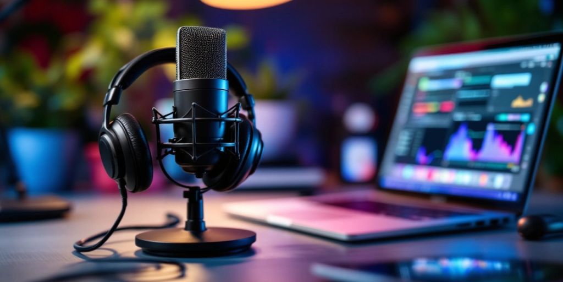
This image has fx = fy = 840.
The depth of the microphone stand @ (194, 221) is 98 cm.
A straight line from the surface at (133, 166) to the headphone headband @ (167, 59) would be 15 cm long.
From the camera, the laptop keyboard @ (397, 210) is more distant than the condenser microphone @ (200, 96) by 25 cm.
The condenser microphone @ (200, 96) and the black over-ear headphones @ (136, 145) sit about 9 cm from each other.
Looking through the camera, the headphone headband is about 100 cm away.
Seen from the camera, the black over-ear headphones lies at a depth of 92 cm.
